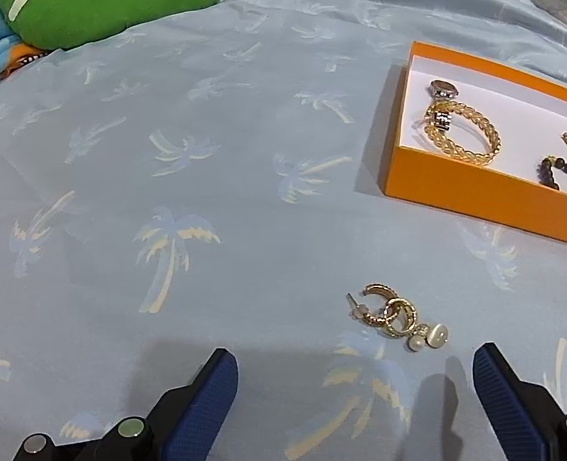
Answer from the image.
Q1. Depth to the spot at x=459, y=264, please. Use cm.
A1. Roughly 15.7 cm.

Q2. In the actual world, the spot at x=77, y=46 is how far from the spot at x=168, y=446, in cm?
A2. Roughly 52.1 cm.

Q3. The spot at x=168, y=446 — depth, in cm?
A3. Roughly 7.1 cm.

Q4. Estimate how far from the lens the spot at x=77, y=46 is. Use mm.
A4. Roughly 409 mm.

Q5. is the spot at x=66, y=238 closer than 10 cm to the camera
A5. No.

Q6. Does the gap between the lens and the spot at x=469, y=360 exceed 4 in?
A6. Yes.

